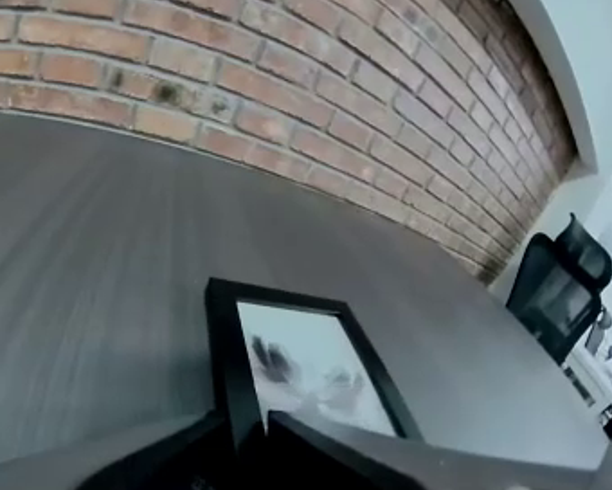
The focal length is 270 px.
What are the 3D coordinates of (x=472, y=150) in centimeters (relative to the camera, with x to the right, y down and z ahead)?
(50.2, -28.9, 77.9)

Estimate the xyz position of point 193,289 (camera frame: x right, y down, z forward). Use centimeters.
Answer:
(-7.5, 2.9, 17.0)

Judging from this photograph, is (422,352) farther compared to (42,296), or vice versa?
(422,352)

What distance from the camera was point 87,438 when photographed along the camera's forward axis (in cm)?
6.6

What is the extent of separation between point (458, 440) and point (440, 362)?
3.42 inches

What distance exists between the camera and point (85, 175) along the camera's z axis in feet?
0.760

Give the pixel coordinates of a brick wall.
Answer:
(96, 20)

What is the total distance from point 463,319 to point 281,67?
530mm

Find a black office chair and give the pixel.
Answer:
[557,281]

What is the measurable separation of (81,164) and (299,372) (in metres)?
0.322

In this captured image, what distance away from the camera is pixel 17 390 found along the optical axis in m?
0.062

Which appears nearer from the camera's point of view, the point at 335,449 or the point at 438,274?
the point at 335,449

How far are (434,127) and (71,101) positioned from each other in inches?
31.61

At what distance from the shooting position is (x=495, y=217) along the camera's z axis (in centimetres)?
101.4

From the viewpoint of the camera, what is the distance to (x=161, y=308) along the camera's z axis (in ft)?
0.463

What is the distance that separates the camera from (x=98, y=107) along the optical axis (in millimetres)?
375

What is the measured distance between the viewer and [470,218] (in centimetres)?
94.8

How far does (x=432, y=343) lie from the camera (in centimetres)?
27.4

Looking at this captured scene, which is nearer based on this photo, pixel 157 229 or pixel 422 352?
pixel 157 229
